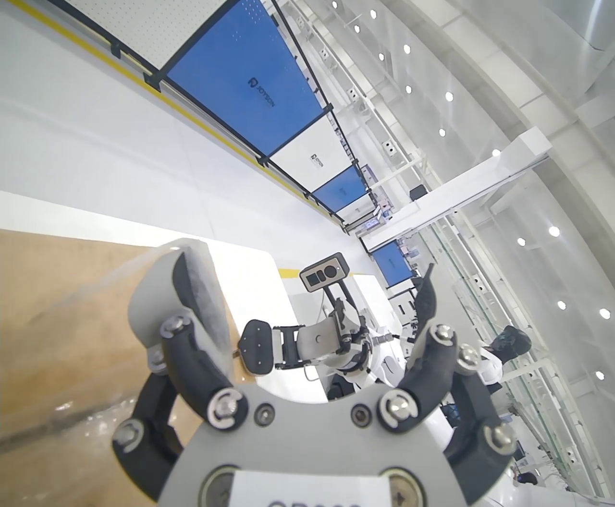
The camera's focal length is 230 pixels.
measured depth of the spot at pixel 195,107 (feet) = 7.1
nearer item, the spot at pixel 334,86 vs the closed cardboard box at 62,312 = closed cardboard box at 62,312
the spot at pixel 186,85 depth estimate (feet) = 6.2
